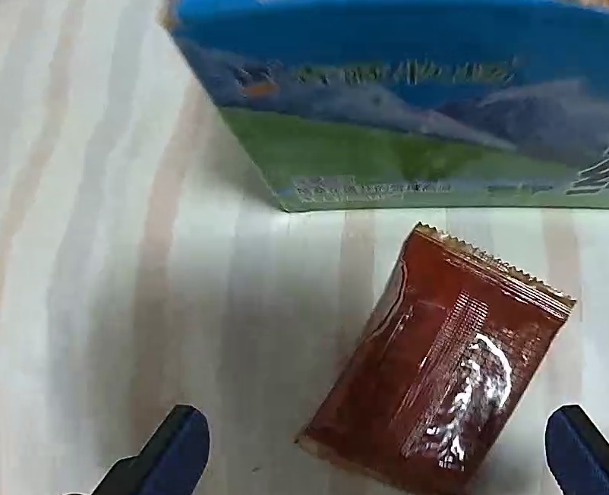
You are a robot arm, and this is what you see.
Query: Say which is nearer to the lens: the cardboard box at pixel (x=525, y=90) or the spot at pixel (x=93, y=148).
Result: the cardboard box at pixel (x=525, y=90)
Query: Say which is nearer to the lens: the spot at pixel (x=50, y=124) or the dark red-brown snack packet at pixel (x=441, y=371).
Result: the dark red-brown snack packet at pixel (x=441, y=371)
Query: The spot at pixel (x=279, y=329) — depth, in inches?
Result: 6.3in
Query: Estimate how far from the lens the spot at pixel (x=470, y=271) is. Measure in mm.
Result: 153mm
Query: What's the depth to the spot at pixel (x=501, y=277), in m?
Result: 0.152m
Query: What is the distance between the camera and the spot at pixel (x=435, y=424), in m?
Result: 0.144m
